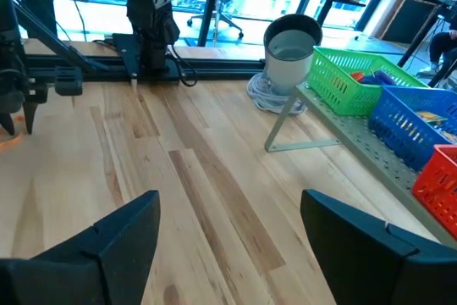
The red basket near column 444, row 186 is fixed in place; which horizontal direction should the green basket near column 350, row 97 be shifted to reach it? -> right
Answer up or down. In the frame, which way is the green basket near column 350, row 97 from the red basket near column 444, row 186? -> up
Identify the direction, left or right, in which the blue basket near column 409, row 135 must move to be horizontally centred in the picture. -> left
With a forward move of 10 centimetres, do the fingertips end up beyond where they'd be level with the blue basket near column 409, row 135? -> No
